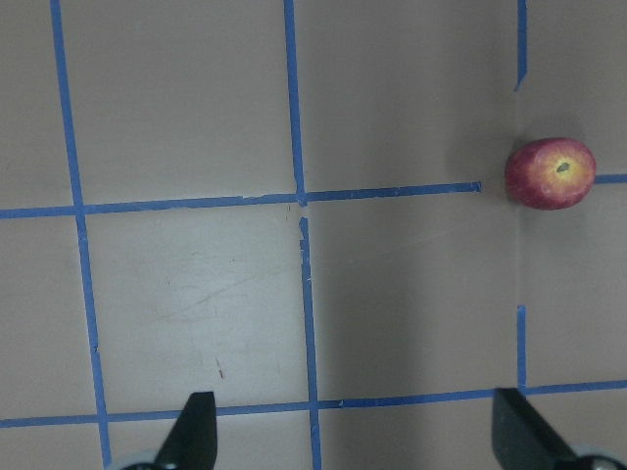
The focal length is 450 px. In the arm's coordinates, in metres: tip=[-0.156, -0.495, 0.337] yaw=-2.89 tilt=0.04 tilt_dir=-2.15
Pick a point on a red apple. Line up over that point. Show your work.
Red apple: pixel (550, 173)
Where the gripper would land: (321, 262)
Gap right in the picture ≈ 0.217 m
Gap up in the picture ≈ 0.088 m
Picture right, in the arm's axes = (cos(yaw), sin(yaw)) = (cos(-2.89), sin(-2.89)) = (-0.969, -0.249)
Picture up, in the arm's axes = (-sin(yaw), cos(yaw)) = (0.249, -0.969)
Move = gap right * picture right + gap up * picture up = 0.217 * (-0.969, -0.249) + 0.088 * (0.249, -0.969) = (-0.188, -0.139) m
Goal = tip + move = (-0.156, -0.495) + (-0.188, -0.139) = (-0.344, -0.634) m
Length of the move = sqrt((-0.188)^2 + (-0.139)^2) = 0.234 m
Lined up to begin with (within 0.02 m)? 0.234 >= 0.02, so no
